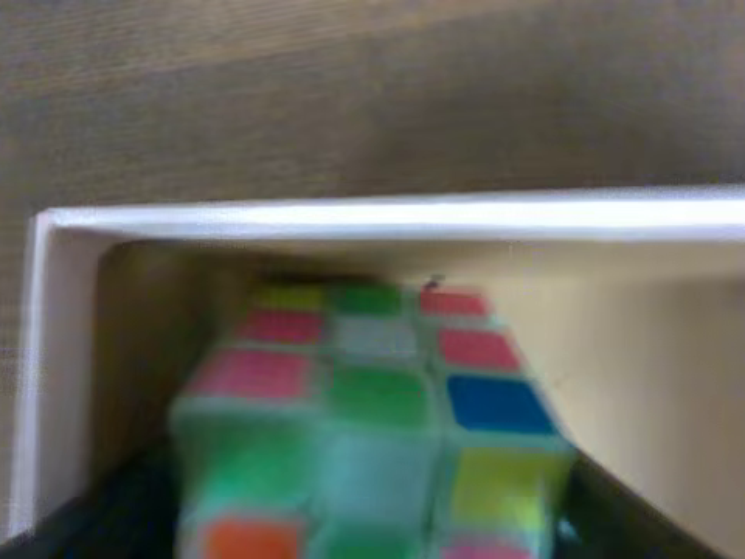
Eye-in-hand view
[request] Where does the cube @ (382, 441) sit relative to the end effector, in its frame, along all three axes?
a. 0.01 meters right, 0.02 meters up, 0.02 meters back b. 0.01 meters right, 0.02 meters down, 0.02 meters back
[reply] a
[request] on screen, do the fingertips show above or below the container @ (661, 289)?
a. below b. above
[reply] a
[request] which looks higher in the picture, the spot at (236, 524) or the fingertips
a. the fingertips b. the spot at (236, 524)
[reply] a
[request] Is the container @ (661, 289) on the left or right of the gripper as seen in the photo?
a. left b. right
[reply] b
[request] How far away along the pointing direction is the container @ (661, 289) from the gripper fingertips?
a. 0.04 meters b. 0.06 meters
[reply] b
